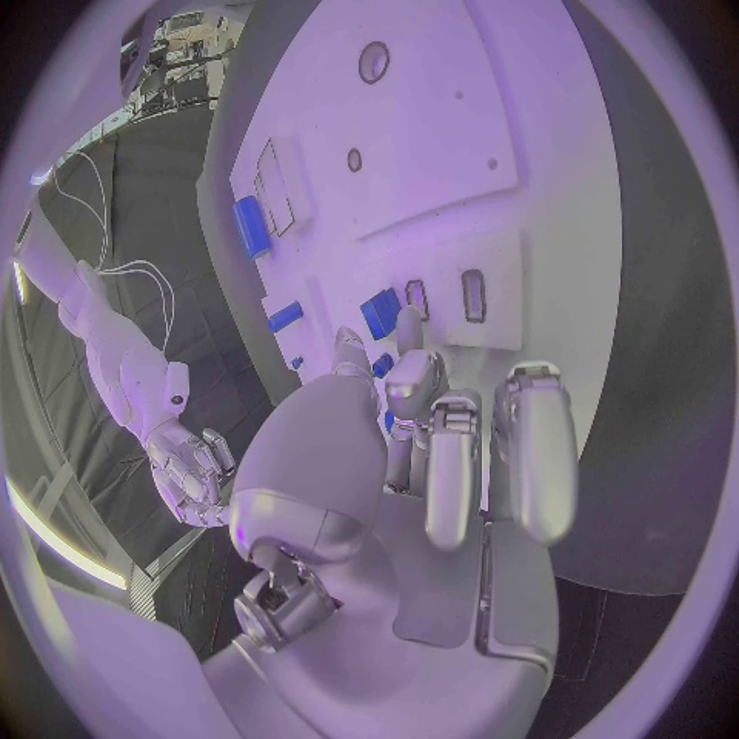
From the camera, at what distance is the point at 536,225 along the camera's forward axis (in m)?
0.072

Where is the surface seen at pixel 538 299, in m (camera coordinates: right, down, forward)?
(0.085, -0.030, 0.086)

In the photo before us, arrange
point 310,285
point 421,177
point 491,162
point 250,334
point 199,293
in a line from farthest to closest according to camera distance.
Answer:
point 199,293 → point 250,334 → point 310,285 → point 421,177 → point 491,162

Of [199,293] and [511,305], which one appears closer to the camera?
[511,305]

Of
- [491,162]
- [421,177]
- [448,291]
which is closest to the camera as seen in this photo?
[491,162]

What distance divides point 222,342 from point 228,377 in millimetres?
157

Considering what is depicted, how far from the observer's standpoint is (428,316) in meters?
0.130

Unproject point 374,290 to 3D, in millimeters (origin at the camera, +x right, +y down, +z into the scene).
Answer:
(1, -49, 153)

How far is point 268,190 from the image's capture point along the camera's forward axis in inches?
6.17

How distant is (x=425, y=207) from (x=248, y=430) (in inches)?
52.10

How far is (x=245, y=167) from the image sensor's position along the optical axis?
0.189m

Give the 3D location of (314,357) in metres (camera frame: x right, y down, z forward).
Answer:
(-0.073, -0.014, 0.257)

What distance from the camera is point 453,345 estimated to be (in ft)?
0.440

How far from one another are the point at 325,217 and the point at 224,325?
1017 mm

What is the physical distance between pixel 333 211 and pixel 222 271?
1.610 ft

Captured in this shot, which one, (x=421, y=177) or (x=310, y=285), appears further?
(x=310, y=285)

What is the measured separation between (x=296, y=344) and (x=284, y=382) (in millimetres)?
231

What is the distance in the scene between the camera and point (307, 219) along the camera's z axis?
0.160 m

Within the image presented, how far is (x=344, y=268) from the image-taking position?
16.9cm

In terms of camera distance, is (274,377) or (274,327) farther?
(274,377)

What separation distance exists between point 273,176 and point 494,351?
0.209 metres

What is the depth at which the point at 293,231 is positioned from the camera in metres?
0.178

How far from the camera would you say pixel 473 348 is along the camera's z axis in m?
0.125
